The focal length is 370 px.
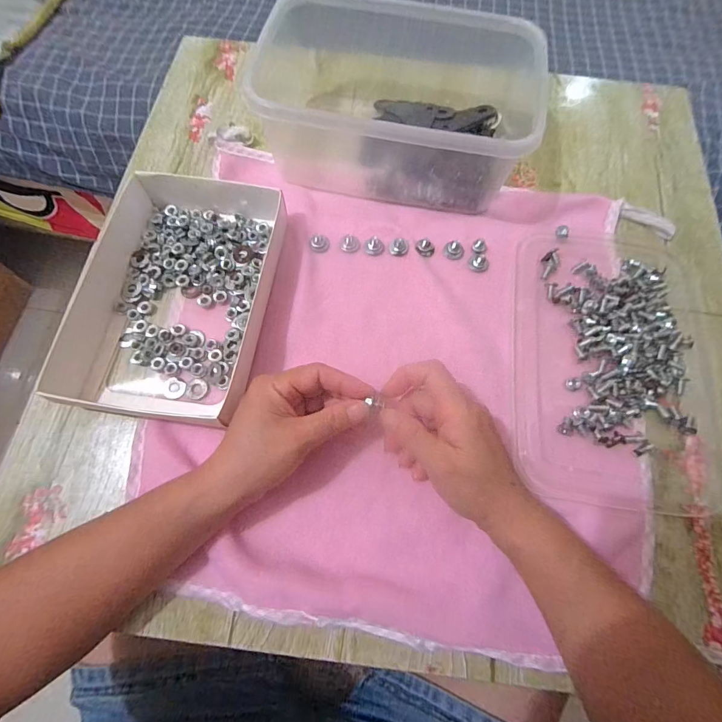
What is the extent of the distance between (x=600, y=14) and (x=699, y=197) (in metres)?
0.518

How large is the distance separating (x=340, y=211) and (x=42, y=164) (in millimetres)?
515

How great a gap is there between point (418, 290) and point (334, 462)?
16.5 cm

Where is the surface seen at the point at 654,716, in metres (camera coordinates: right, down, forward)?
(0.167, 0.202, 0.211)

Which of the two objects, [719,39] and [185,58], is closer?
[185,58]

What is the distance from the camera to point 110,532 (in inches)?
8.95

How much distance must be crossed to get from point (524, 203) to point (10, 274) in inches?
34.99

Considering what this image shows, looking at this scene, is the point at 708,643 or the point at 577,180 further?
the point at 577,180

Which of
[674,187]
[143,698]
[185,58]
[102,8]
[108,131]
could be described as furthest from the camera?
[102,8]

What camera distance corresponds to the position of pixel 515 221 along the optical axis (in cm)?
35.6

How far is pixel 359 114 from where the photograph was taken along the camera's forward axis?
1.331 feet

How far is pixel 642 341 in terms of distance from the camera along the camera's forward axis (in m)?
0.305

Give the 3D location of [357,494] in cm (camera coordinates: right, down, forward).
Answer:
(-0.3, 10.0, 27.9)

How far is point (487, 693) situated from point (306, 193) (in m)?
0.492

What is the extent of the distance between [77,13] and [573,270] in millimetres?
840

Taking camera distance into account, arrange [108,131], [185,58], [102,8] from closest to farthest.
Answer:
[185,58] → [108,131] → [102,8]

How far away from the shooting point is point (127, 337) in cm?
31.8

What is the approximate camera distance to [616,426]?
287mm

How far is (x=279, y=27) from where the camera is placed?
0.344m

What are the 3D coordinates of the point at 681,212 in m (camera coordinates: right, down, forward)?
(0.314, -0.146, 0.365)

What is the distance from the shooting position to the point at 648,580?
0.847ft

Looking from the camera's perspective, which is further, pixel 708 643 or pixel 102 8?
pixel 102 8

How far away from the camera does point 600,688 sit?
0.732 feet
